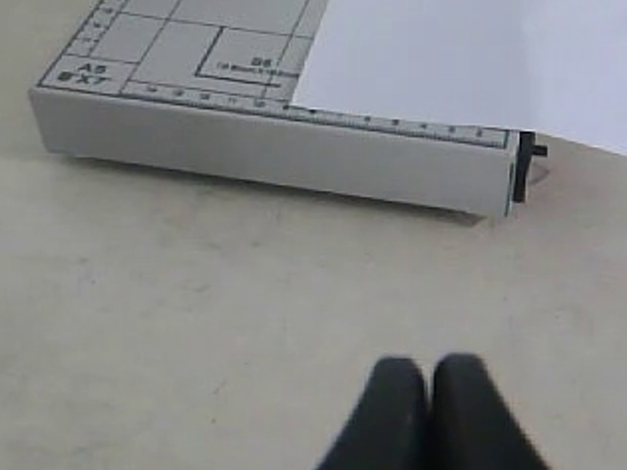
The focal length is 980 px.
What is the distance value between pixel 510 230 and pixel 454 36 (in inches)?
3.14

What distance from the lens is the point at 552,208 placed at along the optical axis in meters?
0.366

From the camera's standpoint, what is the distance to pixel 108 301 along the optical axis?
1.141 feet

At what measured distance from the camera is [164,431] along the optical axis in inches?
12.30

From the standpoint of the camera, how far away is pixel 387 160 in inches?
13.70

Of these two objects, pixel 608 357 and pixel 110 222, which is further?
pixel 110 222

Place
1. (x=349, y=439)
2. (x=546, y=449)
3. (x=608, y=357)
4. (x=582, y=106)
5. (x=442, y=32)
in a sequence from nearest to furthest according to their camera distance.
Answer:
1. (x=349, y=439)
2. (x=546, y=449)
3. (x=608, y=357)
4. (x=582, y=106)
5. (x=442, y=32)

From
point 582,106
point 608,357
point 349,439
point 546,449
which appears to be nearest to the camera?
point 349,439

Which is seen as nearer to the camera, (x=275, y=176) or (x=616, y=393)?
(x=616, y=393)

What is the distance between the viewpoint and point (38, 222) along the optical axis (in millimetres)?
375

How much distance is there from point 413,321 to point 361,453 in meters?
0.241

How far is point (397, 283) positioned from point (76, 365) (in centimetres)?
10.7

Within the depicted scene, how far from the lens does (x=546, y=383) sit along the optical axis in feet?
1.031

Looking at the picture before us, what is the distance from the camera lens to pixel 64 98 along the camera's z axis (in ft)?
1.205

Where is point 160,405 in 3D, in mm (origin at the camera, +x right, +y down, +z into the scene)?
(-46, 52, 318)

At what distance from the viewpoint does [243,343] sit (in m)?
0.332

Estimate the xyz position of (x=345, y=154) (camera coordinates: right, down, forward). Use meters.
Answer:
(0.011, -0.029, 0.351)

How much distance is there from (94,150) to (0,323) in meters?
0.075

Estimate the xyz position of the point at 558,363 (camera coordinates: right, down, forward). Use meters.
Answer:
(0.080, 0.042, 0.318)

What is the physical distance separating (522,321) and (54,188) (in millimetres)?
183

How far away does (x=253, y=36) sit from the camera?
1.264 ft

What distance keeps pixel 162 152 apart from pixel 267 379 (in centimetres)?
10.2

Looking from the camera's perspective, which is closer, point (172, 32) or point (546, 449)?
point (546, 449)
